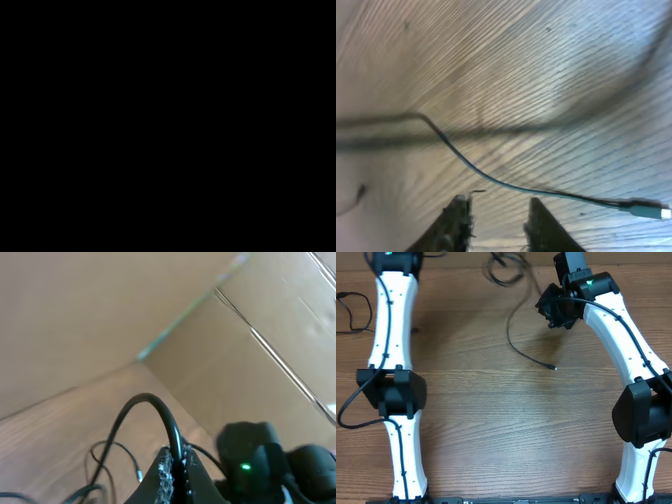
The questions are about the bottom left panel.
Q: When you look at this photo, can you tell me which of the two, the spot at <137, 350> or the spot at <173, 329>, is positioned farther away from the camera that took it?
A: The spot at <173, 329> is further away.
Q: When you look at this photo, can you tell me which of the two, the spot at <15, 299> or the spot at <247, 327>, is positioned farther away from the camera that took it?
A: The spot at <247, 327> is further away.
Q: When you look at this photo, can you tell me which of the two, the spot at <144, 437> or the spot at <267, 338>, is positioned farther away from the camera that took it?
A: The spot at <267, 338> is further away.
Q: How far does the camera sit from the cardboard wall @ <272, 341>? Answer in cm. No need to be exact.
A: Around 85 centimetres.
